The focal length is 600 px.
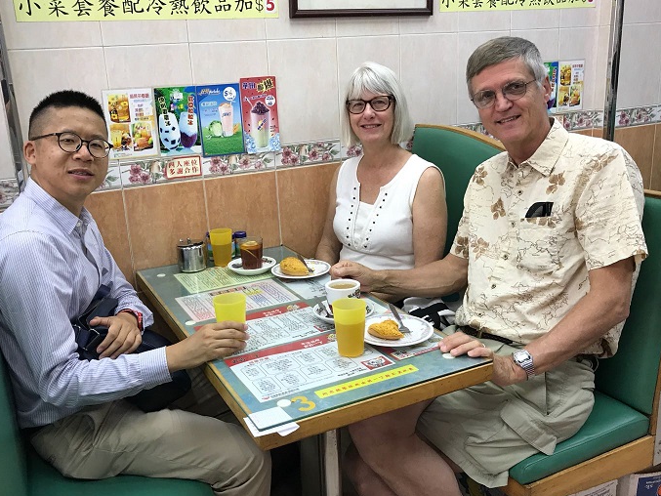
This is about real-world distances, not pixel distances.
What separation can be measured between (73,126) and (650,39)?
280 centimetres

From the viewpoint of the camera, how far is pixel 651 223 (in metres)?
1.52

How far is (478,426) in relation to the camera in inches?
59.7

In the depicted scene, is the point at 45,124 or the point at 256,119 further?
the point at 256,119

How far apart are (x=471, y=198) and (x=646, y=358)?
0.63 metres

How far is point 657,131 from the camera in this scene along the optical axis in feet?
10.3

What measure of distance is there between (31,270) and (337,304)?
2.19ft

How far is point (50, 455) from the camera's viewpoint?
143cm

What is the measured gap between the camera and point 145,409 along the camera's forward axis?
59.5 inches

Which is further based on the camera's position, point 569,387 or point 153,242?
point 153,242

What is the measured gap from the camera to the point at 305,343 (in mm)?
1417

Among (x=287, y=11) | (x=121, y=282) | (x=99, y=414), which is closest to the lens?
(x=99, y=414)

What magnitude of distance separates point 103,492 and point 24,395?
29cm

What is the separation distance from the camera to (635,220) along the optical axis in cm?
137

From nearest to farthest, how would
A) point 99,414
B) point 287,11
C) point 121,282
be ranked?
point 99,414 < point 121,282 < point 287,11

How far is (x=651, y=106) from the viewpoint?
3.10 meters

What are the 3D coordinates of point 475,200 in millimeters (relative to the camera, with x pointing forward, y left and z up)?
(1758, -420, 138)

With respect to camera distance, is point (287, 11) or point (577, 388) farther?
point (287, 11)

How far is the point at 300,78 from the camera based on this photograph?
89.3 inches

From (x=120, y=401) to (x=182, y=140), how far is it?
3.17 feet

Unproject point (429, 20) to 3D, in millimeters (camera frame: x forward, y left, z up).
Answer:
(2473, -404, 936)

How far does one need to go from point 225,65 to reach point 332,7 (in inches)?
18.6

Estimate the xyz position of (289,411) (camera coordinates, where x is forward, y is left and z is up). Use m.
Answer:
(1.13, 0.08, -0.31)
